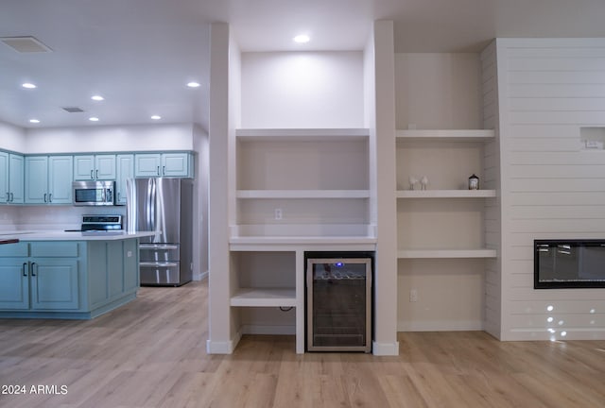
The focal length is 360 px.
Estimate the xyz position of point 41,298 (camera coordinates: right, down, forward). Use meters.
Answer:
(-2.82, 1.02, 3.83)

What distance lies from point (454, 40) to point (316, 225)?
7.01ft

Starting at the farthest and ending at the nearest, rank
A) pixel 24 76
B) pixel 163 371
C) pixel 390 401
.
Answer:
pixel 24 76 > pixel 163 371 > pixel 390 401

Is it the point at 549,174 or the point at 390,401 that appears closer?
the point at 390,401

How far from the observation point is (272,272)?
3.46 metres

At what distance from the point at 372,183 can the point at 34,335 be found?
3.46 meters

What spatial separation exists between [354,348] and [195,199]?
434 centimetres

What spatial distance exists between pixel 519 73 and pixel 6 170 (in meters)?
7.35

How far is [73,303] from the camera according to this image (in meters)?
3.81

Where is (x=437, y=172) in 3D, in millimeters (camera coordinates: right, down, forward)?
(1329, -312, 3512)

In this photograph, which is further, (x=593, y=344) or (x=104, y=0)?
(x=593, y=344)

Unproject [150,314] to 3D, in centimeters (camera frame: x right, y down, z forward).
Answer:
(-176, 128, 412)

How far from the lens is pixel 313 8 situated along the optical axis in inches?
107

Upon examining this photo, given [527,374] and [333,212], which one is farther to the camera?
[333,212]

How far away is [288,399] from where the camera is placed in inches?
85.9

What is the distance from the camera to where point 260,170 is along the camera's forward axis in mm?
3514

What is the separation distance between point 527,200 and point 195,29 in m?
3.30

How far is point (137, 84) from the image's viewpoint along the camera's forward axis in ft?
13.9

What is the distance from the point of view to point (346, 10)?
9.14 ft

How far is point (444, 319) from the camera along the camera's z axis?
3475 mm

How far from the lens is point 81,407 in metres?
2.09

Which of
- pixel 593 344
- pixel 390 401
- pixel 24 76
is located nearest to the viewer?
pixel 390 401

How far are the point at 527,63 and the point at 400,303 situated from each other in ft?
8.28
